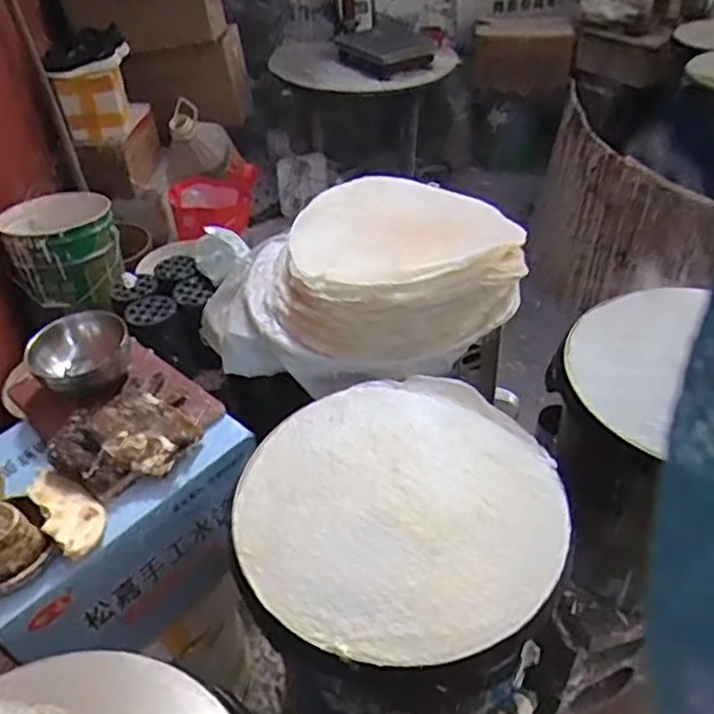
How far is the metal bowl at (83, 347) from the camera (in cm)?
101.3
